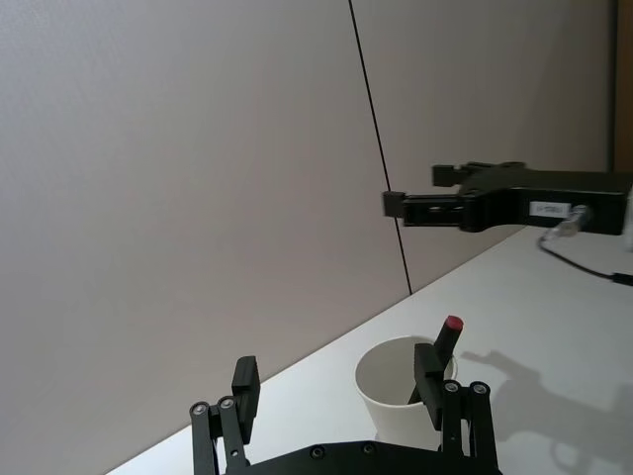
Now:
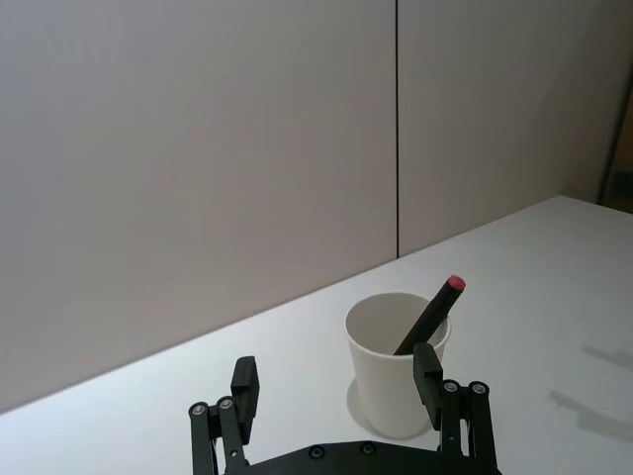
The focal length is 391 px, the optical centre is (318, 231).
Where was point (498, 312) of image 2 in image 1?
[517, 337]
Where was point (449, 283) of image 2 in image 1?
[447, 324]
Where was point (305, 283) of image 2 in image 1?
[320, 335]
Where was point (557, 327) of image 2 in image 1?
[578, 344]
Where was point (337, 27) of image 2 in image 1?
[311, 93]
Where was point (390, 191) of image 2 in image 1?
[389, 232]
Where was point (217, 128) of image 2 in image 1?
[212, 204]
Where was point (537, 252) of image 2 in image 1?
[549, 268]
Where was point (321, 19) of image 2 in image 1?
[295, 90]
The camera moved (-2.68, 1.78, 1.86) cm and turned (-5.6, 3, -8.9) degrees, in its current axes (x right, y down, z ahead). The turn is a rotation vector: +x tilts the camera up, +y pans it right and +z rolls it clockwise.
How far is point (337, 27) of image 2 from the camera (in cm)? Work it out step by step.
In image 1: (311, 93)
Lens distortion: small
Without the rotation = (311, 93) rotated by (5.6, -3, 8.9) degrees = (315, 47)
Shift in x = 315 - 337 = -22 px
Pixels from centre = 315 - 318 = -3 px
Depth = (focal length × move right - pixels from centre × move ahead) / shift = (391 × (-2.68) - (-3) × 1.86) / (-22) = (-1047.88 - (-5.58)) / (-22) = -1042.3 / (-22) = 47.4 cm
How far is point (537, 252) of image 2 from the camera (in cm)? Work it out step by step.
In image 1: (549, 268)
Lens distortion: small
Without the rotation = (549, 268) rotated by (5.6, -3, 8.9) degrees = (515, 262)
Shift in x = 515 - 537 = -22 px
Pixels from centre = 515 - 318 = 197 px
Depth = (focal length × move right - pixels from centre × move ahead) / shift = (391 × (-2.68) - 197 × 1.86) / (-22) = (-1047.88 - 366.42) / (-22) = -1414.3 / (-22) = 64.3 cm
